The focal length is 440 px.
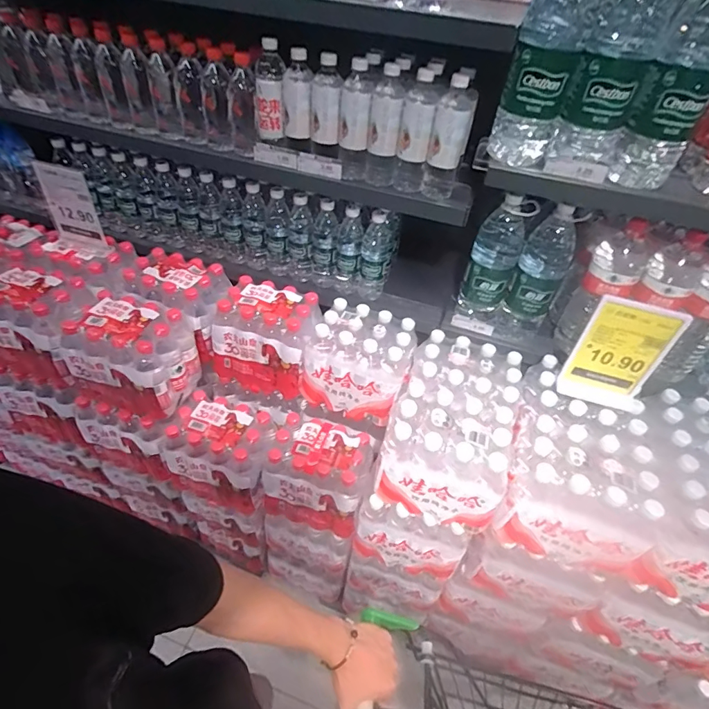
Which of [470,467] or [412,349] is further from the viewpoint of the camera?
[412,349]

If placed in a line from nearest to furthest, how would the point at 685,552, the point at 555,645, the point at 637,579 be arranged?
1. the point at 685,552
2. the point at 637,579
3. the point at 555,645

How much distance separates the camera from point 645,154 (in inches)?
28.23

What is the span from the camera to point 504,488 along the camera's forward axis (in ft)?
2.618

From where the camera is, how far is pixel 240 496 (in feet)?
3.488

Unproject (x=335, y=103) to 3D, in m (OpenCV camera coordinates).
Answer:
(-0.037, -0.483, 0.837)

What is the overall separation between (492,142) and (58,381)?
1.099 meters

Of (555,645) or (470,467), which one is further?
(555,645)

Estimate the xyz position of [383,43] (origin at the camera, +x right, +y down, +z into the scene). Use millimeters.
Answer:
(55, -581, 812)

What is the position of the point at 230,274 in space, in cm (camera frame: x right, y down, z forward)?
(-33.4, -21.5, 116.8)

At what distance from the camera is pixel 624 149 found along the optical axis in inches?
28.47

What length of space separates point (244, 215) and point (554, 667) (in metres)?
1.394

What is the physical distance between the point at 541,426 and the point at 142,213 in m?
1.083

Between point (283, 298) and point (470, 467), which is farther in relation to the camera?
point (283, 298)

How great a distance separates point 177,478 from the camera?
1.111 m

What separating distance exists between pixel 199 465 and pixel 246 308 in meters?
0.389

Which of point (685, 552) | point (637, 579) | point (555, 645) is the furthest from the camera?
point (555, 645)

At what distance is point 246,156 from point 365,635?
0.932m

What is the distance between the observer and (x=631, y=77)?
2.178 feet

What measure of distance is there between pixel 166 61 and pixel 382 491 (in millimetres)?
955

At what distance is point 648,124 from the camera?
27.18 inches

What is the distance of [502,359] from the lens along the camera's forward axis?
40.02 inches

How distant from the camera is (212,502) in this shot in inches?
45.32
